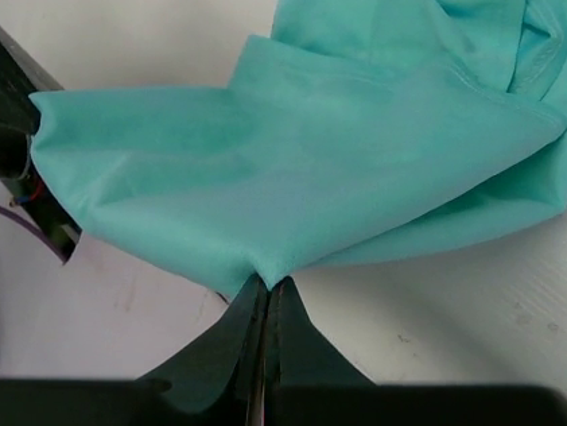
Distance from camera: which is greater, point (284, 122) or point (546, 66)? Answer in JSON.
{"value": "point (284, 122)"}

How far into the scene is point (512, 65), counting from the camera, in inches? Answer in JSON.
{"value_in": 10.4}

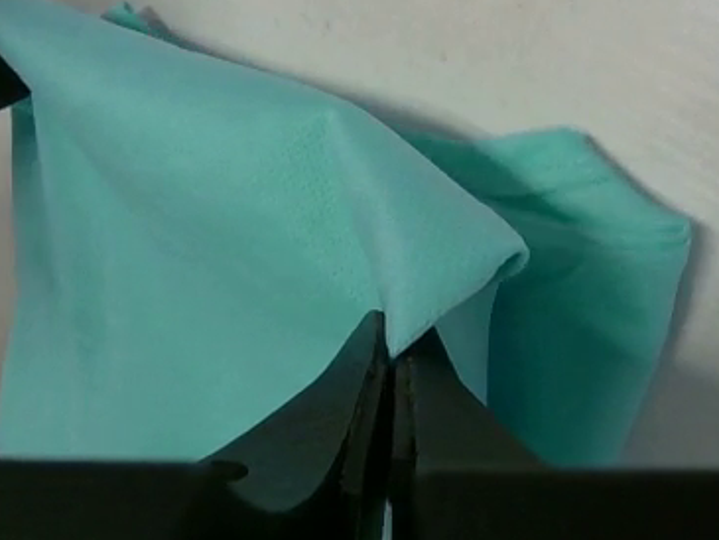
Distance from camera: which is greater, point (205, 219) or point (674, 406)? Answer in JSON.
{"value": "point (205, 219)"}

How far into the scene is point (60, 95), counting from the camera, in inches? Answer in JSON.
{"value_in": 9.0}

